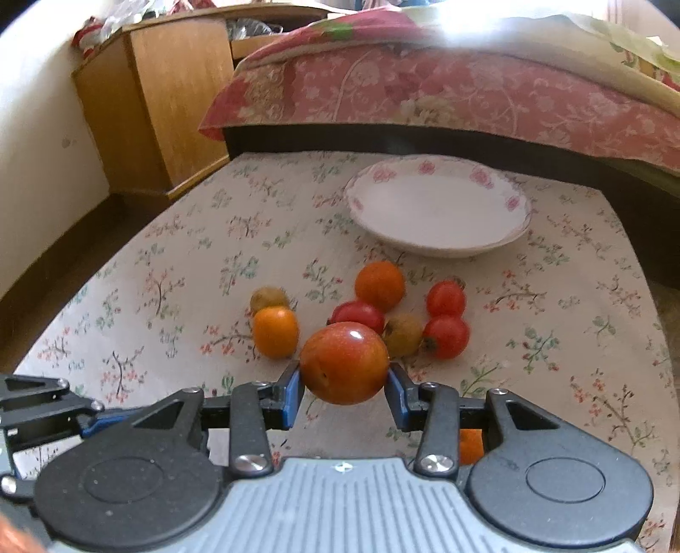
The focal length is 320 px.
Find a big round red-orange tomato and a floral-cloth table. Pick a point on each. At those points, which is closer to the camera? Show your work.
Big round red-orange tomato: at (344, 362), depth ~ 12.1 cm
Floral-cloth table: at (170, 298), depth ~ 26.2 cm
Depths: 12.1 < 26.2
Answer: big round red-orange tomato
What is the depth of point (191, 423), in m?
0.069
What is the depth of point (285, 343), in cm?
20.0
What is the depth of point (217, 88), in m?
0.759
